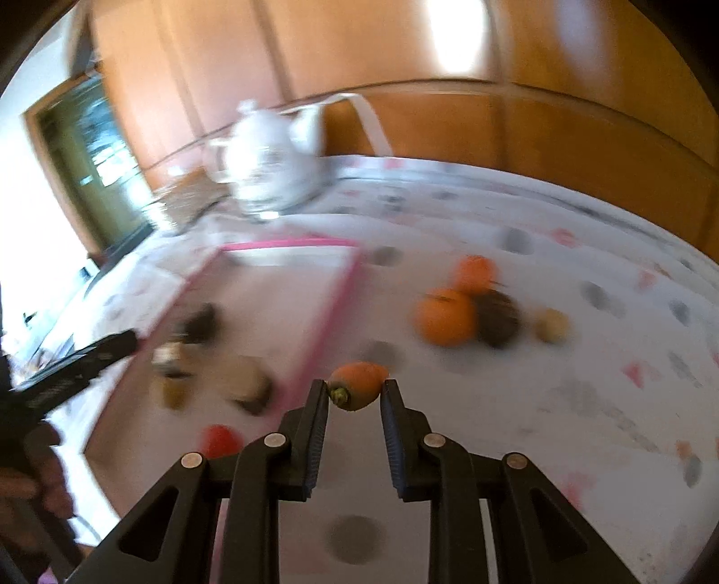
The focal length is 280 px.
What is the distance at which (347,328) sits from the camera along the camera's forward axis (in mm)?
216

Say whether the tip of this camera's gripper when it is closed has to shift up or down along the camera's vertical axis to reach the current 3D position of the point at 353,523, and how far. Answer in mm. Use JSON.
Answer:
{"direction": "down", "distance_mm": 80}

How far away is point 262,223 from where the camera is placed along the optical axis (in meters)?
0.392

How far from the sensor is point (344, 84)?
1.115 feet

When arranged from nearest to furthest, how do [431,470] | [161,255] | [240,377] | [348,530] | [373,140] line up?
[431,470], [348,530], [240,377], [373,140], [161,255]

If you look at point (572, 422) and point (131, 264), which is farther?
point (131, 264)

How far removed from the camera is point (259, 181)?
35.5cm

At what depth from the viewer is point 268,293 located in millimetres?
266

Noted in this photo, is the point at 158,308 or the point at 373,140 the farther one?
the point at 373,140

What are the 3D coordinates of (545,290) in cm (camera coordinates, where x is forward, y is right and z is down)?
(20.3, 17.0, -2.0)

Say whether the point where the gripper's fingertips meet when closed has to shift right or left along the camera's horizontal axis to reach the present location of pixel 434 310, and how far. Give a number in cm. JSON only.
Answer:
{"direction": "right", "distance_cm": 5.3}

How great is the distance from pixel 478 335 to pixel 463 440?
0.078m

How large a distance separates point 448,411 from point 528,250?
18.1 cm

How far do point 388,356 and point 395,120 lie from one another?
0.373m

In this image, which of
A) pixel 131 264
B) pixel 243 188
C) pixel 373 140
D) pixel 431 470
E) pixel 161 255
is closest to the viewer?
pixel 431 470

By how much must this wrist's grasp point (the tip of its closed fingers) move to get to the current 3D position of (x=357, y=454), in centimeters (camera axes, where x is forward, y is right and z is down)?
(2.1, 0.1, 4.8)

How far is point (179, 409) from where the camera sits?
0.192 m

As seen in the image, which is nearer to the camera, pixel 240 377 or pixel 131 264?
pixel 240 377

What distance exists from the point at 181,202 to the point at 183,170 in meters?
0.097

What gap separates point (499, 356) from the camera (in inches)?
6.95

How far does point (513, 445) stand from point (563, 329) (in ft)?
0.306

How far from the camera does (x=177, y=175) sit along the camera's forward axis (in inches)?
19.32

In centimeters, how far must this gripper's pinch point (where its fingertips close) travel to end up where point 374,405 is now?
4.8

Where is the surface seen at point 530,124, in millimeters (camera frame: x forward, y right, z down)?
(250, 238, -254)

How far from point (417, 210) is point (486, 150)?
15.7cm

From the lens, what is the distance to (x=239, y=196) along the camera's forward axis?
0.394 meters

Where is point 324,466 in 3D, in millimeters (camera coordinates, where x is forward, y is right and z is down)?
(148, -17, 92)
